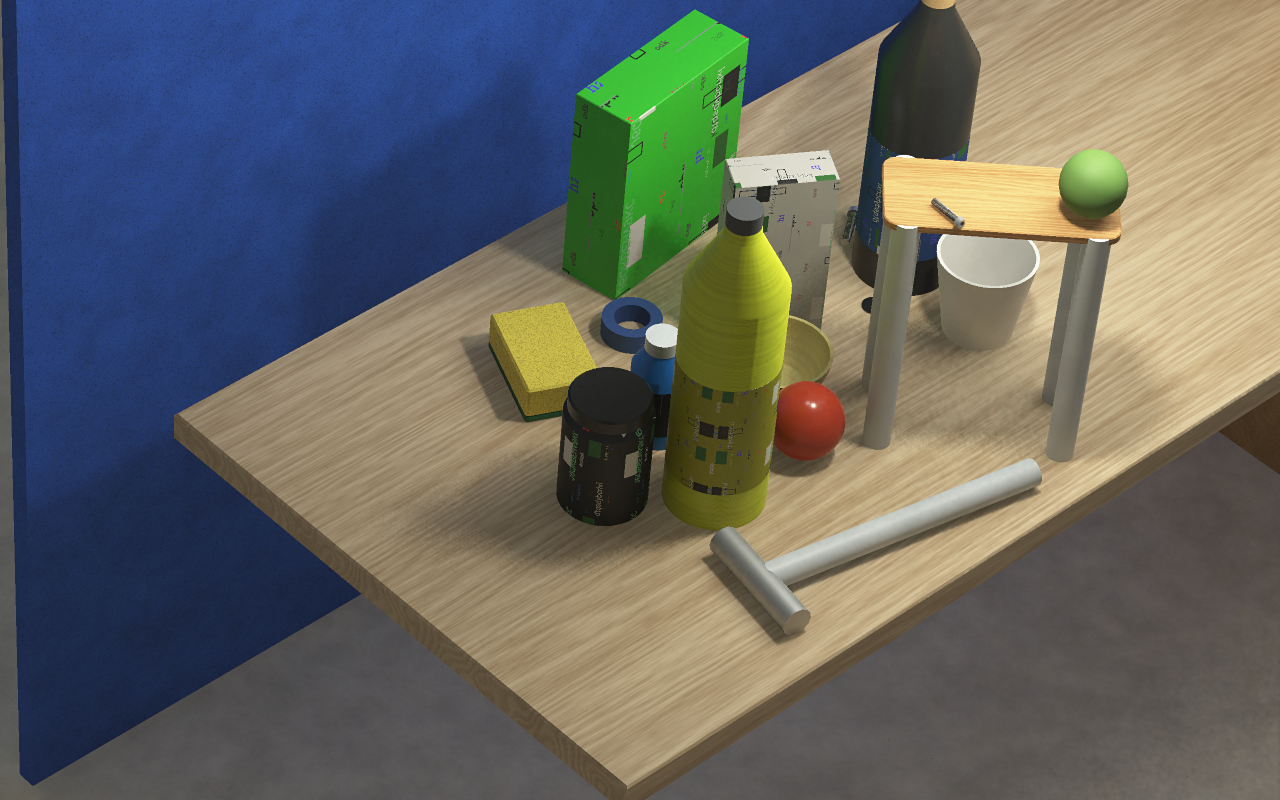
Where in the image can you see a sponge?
(538, 357)

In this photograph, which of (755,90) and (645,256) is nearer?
(645,256)

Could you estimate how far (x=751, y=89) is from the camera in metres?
4.75

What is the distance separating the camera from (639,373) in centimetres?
397.9

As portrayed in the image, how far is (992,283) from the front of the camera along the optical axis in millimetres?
4178

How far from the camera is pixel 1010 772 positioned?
462.1 cm

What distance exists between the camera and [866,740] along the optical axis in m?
4.64

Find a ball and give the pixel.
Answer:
[1093,184]

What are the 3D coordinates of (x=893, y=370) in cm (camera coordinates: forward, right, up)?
(398.6, 21.2, 2.5)

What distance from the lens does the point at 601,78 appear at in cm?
407.4

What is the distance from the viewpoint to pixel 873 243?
4171 millimetres

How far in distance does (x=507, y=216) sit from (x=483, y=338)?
1.521ft

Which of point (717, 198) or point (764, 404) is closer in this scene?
point (764, 404)

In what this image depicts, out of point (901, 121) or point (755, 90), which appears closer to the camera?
point (901, 121)

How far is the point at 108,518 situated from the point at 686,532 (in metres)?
0.67

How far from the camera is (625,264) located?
163.19 inches

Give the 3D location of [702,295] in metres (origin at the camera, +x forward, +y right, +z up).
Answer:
(3.808, 0.050, 0.083)

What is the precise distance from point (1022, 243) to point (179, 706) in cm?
100.4

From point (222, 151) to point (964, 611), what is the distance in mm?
1004
